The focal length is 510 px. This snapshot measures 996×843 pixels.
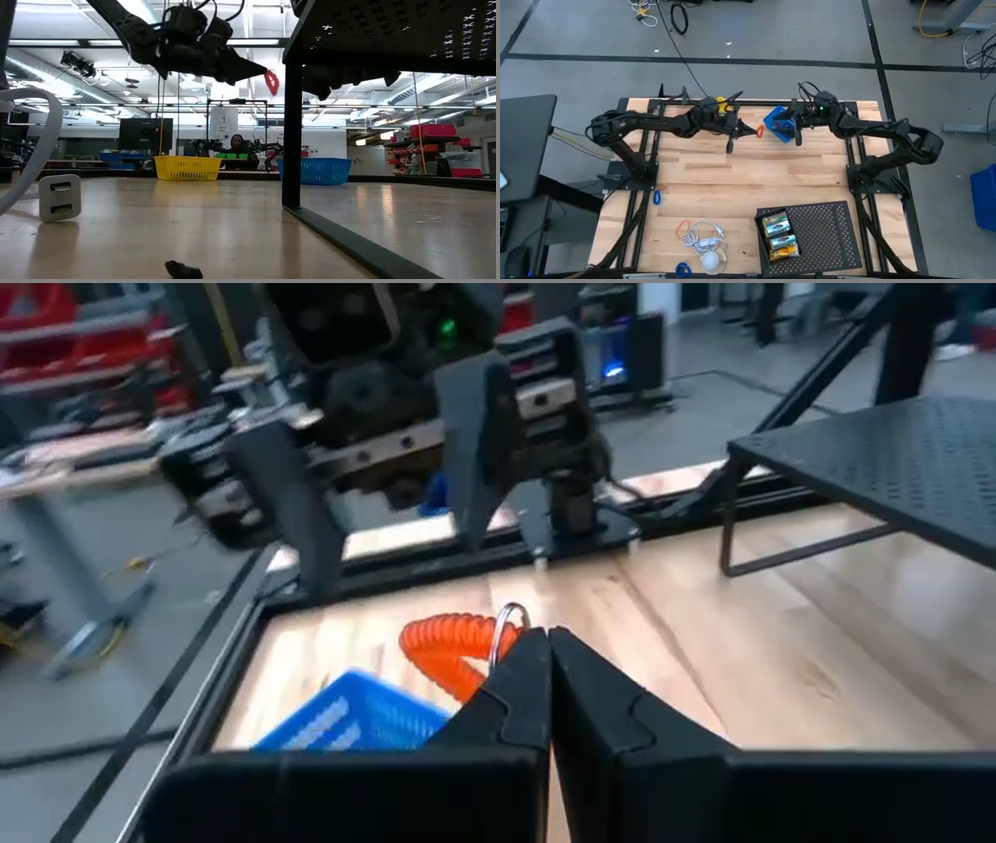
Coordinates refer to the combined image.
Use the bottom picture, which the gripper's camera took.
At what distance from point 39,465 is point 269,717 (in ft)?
6.590

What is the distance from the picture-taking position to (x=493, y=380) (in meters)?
0.194

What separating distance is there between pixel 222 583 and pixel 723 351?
15.687 feet

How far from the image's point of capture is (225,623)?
221.2 cm

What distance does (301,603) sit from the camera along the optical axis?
564mm

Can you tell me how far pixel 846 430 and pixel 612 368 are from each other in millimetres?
3584

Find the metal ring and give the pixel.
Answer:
(513, 628)

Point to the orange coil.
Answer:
(448,652)

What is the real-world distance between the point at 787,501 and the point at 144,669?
2314mm

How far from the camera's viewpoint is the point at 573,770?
0.262ft

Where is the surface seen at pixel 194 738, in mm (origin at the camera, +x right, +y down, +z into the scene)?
(-246, 136, 400)

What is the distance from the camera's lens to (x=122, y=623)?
2.338 m

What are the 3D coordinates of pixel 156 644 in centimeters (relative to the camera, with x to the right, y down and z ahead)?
(-149.0, 33.2, 215.1)

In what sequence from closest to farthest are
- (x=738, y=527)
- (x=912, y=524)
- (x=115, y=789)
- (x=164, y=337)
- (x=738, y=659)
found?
1. (x=912, y=524)
2. (x=738, y=659)
3. (x=738, y=527)
4. (x=115, y=789)
5. (x=164, y=337)

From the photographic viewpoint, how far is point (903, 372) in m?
0.522

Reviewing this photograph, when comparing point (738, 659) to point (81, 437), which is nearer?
point (738, 659)

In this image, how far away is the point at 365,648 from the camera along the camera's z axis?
0.490m

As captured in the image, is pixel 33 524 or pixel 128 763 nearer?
pixel 128 763

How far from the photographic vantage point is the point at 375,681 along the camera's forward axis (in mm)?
355
